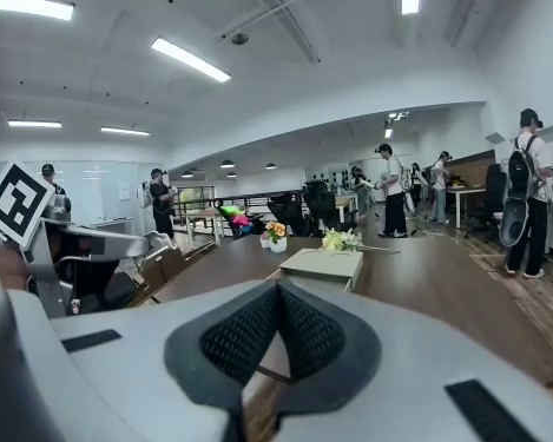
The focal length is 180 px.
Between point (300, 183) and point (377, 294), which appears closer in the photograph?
point (377, 294)

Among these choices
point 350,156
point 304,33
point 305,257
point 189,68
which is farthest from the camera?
point 350,156

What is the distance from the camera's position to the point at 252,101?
3201mm

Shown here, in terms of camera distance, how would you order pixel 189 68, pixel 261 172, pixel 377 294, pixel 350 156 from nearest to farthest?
pixel 377 294 → pixel 189 68 → pixel 350 156 → pixel 261 172

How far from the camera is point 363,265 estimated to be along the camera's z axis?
1.995ft

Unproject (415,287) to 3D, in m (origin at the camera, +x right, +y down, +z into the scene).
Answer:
(0.383, 0.198, 0.414)

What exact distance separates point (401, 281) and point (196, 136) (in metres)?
5.211

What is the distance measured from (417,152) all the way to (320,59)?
3820 millimetres

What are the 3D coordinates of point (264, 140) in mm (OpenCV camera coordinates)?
(-251, -1637, 3389)

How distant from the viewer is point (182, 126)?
176.70 inches

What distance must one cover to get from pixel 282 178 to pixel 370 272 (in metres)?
4.641

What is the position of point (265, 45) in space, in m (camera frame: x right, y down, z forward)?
(-0.208, -2.930, 2.127)

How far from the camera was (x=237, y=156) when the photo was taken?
16.823 ft

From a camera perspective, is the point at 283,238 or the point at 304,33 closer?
the point at 283,238

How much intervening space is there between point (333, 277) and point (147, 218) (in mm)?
5985

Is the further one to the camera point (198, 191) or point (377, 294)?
point (198, 191)

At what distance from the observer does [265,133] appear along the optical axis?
322.9 cm

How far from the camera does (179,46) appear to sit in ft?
4.322

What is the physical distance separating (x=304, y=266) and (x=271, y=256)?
0.945 ft

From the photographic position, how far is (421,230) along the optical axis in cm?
282.0

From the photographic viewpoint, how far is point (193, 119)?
4165 mm

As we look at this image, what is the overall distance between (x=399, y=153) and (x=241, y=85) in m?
4.745

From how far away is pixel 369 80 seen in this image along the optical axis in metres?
2.087
